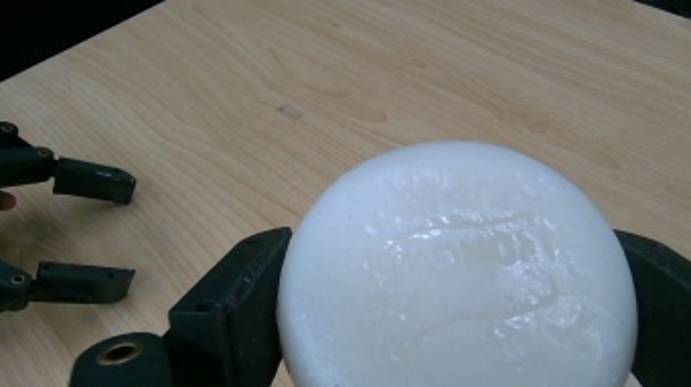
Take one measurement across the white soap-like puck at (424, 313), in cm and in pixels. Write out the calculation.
Real span ~ 6.2 cm
Edges: (278, 313), (635, 313)
Span in the image = 635 - 278 = 357 px
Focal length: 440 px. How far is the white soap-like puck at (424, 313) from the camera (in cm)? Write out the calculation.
Distance from the camera = focal length * real span / span in the image = 440 * 6.2 / 357 = 7.6 cm
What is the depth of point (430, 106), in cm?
31.2
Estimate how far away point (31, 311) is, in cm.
24.3
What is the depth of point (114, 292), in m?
0.230
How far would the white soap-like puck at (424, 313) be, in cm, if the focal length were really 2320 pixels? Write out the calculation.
Distance from the camera = focal length * real span / span in the image = 2320 * 6.2 / 357 = 40.3 cm
